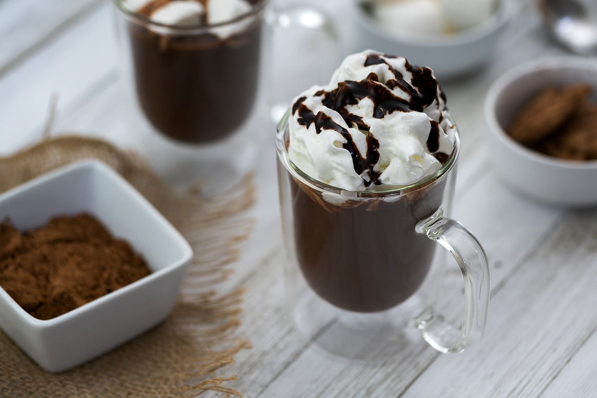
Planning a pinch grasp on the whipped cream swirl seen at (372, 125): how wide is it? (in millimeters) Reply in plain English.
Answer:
Just about 72 millimeters.
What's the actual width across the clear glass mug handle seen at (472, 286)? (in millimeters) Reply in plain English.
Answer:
About 36 millimeters.
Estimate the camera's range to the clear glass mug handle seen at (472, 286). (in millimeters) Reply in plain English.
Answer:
Roughly 488 millimeters from the viewpoint.
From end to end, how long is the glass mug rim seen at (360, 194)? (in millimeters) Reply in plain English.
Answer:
Approximately 76 millimeters.
